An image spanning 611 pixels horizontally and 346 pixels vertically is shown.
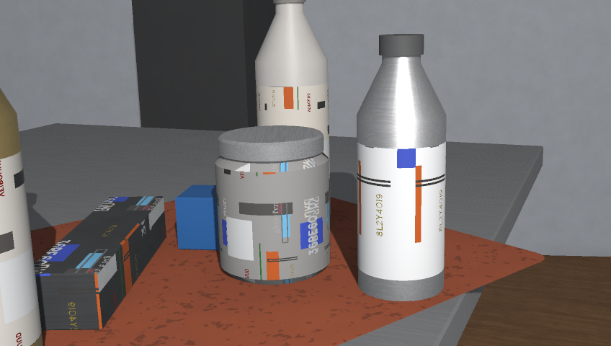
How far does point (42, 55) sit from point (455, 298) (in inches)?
110.05

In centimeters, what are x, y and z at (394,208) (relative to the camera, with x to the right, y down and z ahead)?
(5.9, 2.4, 49.3)

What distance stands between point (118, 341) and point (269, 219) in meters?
0.13

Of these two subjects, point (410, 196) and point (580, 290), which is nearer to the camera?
point (410, 196)

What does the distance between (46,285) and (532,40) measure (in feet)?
8.24

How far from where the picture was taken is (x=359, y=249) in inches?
20.56

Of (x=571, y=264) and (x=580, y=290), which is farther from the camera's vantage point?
(x=571, y=264)

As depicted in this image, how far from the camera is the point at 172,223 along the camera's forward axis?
704 mm

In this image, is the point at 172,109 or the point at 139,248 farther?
the point at 172,109

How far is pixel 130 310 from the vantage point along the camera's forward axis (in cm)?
50.4

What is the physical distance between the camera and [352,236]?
651 millimetres

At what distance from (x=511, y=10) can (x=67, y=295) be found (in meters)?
2.49

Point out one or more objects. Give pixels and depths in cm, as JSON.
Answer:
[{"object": "jar", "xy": [273, 204], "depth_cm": 52.3}]

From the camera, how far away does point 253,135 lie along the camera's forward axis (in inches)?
21.67

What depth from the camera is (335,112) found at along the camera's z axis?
287.2 cm

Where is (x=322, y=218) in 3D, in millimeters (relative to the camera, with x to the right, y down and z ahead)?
(12, 34, 547)

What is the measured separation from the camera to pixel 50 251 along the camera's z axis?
0.51m

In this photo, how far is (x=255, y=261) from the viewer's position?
535 mm
